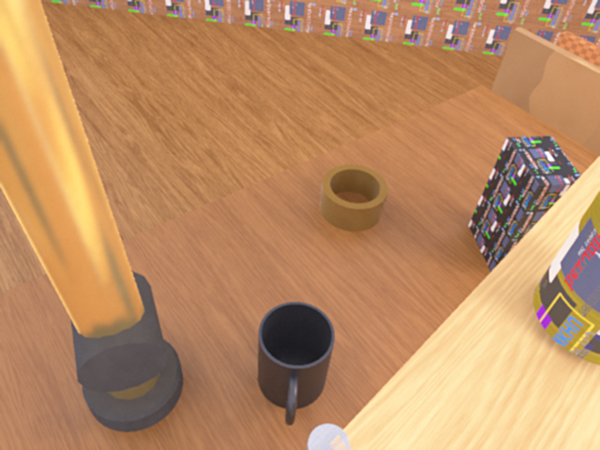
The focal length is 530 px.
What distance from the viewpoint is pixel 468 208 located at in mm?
844

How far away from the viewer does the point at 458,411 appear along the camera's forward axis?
0.947ft

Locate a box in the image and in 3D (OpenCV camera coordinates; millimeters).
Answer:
(519, 193), at (280, -40, 671)

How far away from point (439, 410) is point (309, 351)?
363mm

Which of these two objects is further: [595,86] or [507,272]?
[595,86]

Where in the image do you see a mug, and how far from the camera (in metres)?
(293, 346), 0.647 metres

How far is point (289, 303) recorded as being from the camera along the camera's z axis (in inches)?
22.86

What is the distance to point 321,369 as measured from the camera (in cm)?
55.1

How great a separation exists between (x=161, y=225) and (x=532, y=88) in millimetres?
801

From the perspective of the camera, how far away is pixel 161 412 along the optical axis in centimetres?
56.5

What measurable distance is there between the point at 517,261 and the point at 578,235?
80 mm

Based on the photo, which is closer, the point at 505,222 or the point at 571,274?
the point at 571,274

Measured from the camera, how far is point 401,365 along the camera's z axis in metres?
0.65

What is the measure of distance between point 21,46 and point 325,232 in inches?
21.87

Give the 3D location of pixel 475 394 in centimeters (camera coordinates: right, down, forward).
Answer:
(9.9, 9.5, 29.6)

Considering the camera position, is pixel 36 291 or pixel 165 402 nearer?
pixel 165 402

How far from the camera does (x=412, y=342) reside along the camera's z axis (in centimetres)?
66.7

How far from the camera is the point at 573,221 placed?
0.40m

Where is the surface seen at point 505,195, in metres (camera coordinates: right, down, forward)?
(0.275, -0.039, 0.704)
